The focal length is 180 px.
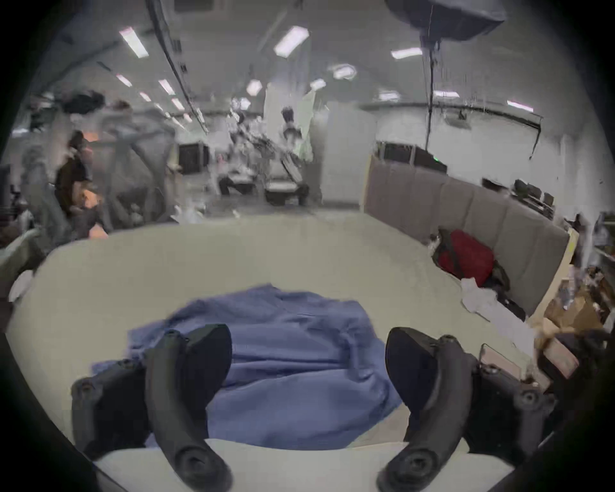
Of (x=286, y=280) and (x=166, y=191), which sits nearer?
(x=286, y=280)

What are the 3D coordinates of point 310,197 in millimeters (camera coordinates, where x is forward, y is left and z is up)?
(3383, -51, 943)

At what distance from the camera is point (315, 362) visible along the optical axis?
0.268m

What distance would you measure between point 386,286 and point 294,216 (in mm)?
592

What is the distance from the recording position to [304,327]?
32.7 centimetres

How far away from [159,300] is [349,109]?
334.6cm

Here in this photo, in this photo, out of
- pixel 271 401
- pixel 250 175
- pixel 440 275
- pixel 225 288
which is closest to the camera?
pixel 271 401

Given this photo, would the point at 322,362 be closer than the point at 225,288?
Yes

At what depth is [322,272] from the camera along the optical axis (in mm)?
510

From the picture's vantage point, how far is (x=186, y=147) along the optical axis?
179.80 inches

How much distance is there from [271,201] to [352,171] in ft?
4.996

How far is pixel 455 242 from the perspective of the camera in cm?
53.8

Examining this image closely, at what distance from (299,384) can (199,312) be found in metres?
0.235

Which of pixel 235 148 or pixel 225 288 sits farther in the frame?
pixel 235 148

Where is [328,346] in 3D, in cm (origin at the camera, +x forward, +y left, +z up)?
(29.5, -3.7, -17.9)

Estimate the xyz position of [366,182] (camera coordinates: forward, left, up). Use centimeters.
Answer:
(106.4, -36.7, 40.6)

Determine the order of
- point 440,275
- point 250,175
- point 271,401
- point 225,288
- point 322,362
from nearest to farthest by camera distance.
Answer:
point 271,401, point 322,362, point 225,288, point 440,275, point 250,175

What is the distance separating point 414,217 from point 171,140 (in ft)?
4.102

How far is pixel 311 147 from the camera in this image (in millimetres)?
3130

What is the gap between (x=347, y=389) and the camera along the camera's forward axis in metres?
0.223

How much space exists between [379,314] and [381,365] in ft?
0.453

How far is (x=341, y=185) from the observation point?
3088 millimetres

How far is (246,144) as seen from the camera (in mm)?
2864
